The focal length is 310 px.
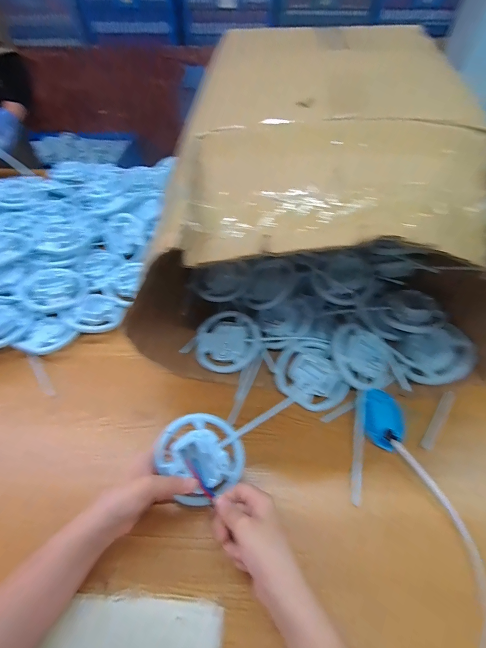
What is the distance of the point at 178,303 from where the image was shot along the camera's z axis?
20.33 inches

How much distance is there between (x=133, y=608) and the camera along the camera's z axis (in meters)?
0.314

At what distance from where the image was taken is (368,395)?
44.4cm

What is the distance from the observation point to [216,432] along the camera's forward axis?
0.368m

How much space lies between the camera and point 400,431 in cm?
42.3

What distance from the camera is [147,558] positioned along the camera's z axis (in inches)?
13.67

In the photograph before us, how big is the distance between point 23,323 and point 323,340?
489mm

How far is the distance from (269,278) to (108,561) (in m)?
0.426

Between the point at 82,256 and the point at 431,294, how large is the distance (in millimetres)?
674

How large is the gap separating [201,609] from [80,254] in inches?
23.09

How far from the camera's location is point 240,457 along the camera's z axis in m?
0.372

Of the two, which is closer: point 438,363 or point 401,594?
point 401,594

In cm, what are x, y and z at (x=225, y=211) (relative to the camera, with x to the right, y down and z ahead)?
(-1.6, -10.3, 28.5)

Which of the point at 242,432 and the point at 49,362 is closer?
the point at 242,432

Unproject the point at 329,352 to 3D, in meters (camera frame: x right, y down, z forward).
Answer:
(0.131, 0.044, 0.467)

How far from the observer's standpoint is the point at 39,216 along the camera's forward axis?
0.680 meters

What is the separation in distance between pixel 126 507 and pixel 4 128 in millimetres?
1217

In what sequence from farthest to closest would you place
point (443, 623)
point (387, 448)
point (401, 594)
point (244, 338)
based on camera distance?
point (244, 338)
point (387, 448)
point (401, 594)
point (443, 623)

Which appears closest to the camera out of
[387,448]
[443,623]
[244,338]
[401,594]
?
[443,623]

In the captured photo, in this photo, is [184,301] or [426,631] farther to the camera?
[184,301]

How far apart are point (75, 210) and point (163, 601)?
0.759 m

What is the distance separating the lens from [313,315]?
0.489 m

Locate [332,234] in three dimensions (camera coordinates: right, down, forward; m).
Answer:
(0.075, -0.075, 0.259)
